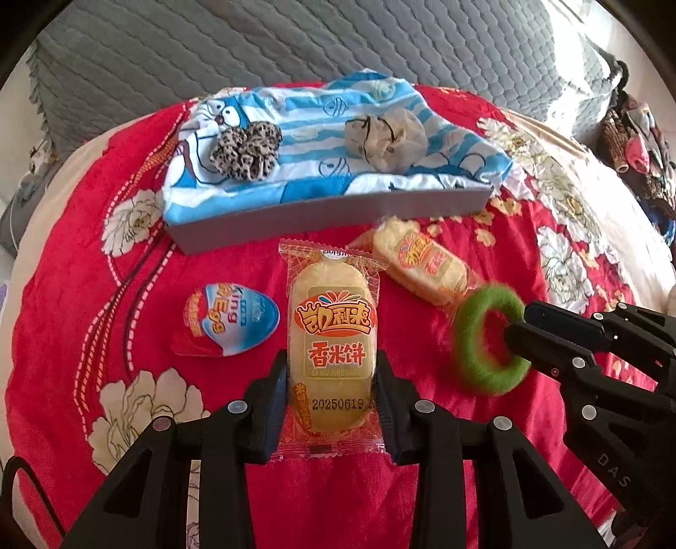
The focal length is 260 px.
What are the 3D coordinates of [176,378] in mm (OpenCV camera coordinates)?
(-115, 65, 158)

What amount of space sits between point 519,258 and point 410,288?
120 mm

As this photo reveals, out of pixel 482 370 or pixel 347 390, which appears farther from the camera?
pixel 482 370

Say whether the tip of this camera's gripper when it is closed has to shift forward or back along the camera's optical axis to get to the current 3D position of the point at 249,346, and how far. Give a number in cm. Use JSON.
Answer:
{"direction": "forward", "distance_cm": 2.5}

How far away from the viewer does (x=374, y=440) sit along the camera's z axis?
4.18 inches

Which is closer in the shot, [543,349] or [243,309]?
[543,349]

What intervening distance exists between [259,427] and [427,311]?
149mm

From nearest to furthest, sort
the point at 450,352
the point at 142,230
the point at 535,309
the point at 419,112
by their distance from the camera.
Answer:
1. the point at 535,309
2. the point at 450,352
3. the point at 142,230
4. the point at 419,112

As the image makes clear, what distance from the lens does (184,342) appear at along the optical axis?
152mm

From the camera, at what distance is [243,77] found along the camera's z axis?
395 millimetres

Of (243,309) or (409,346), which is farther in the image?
(409,346)

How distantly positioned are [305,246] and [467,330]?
115mm

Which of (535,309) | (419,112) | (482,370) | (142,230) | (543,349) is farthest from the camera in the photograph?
(419,112)

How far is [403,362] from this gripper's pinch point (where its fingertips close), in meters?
0.061

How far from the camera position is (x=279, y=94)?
0.280 m

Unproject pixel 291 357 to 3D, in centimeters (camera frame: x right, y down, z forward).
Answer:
(-1.9, 2.9, 10.8)

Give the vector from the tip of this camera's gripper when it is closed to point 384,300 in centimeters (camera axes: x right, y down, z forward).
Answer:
(3.7, -2.7, 5.8)

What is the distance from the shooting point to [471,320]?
155 mm

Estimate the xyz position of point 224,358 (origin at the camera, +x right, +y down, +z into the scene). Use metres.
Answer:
(-0.077, 0.048, 0.168)

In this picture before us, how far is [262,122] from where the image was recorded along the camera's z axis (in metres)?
0.251

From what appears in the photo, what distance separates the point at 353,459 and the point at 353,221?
7.23 inches

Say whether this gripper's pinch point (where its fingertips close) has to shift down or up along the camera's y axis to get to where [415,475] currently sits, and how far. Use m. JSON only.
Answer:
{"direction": "down", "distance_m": 0.084}

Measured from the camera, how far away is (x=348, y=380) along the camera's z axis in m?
0.102

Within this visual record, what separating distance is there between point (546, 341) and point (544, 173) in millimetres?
367

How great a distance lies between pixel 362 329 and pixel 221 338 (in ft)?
0.292

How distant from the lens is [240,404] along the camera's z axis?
7.9cm

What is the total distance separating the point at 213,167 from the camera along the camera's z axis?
0.788 feet
